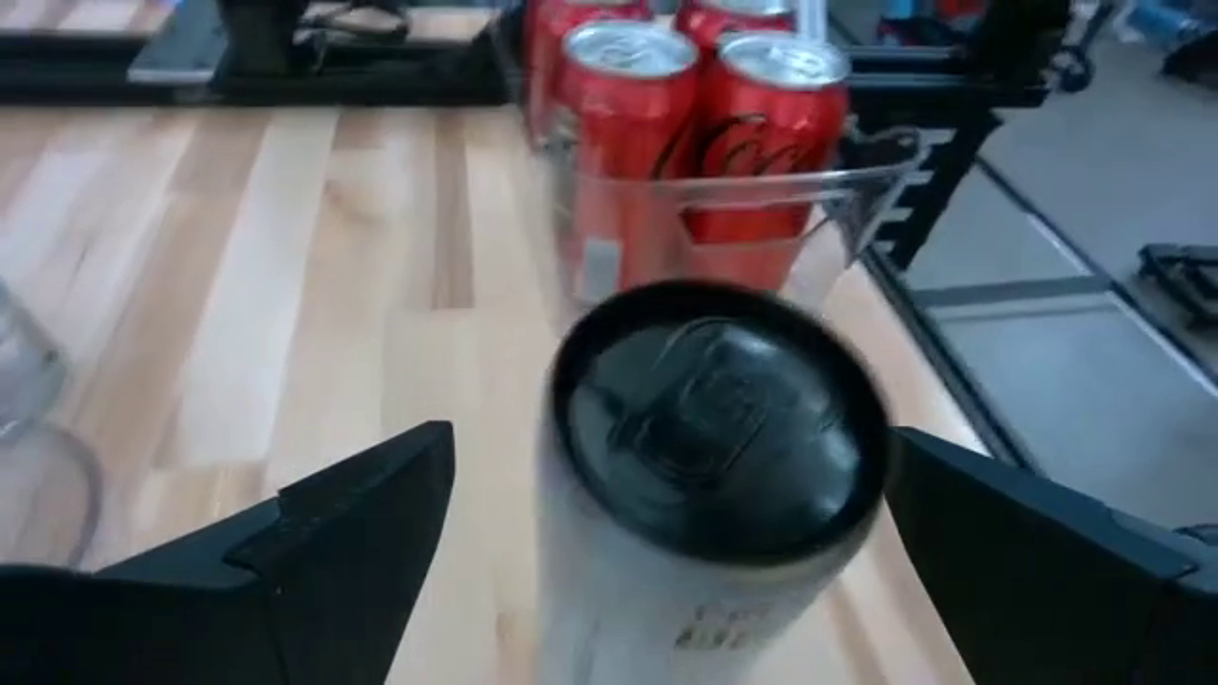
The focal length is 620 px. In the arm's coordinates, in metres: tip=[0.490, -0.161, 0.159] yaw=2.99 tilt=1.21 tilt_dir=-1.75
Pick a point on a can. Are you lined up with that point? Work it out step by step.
Can: at (714, 448)
Spot straight below the gripper: (671, 455)
Error right in the image: about 0.005 m
Error up in the image: about -0.006 m
Image right, in the arm's axes = (cos(yaw), sin(yaw)) = (cos(2.99), sin(2.99)) = (-0.989, 0.151)
Image up, in the arm's axes = (-sin(yaw), cos(yaw)) = (-0.151, -0.989)
Move = error right * image right + error up * image up = 0.005 * (-0.989, 0.151) + (-0.006) * (-0.151, -0.989) = (-0.004, 0.007) m
New position = tip + move = (0.490, -0.161) + (-0.004, 0.007) = (0.486, -0.154) m
Distance to move = sqrt((-0.004)^2 + 0.007^2) = 0.008 m
Lined up (within 0.02 m)? 0.008 < 0.02, so yes
